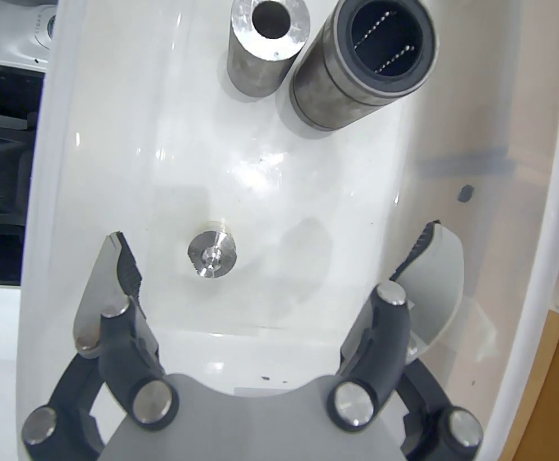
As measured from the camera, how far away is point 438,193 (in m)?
0.168

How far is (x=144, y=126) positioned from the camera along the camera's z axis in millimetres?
155

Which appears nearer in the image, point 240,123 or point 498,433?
point 498,433

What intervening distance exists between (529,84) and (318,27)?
4.99 inches

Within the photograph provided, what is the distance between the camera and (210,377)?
0.635ft

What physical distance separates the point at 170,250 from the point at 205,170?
5.8cm

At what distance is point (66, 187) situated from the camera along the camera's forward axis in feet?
0.250

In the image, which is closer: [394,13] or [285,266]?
[394,13]

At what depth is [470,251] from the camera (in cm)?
14.3

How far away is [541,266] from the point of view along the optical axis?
0.368 ft

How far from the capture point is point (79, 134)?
0.081 meters

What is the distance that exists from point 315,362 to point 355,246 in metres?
0.095

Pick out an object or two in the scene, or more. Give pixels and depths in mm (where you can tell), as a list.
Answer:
- little metal stud (212, 252)
- white tray (554, 159): 109 mm
- fatter dark bearing (363, 53)
- silver sleeve (267, 34): 130 mm

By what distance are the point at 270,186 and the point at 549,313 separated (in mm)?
299

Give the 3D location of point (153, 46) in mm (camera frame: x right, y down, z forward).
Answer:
(-76, -111, 149)

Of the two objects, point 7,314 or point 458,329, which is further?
point 7,314

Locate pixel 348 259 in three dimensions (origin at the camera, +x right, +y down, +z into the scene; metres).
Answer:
(0.050, 0.022, 0.203)

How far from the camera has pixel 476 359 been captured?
132mm
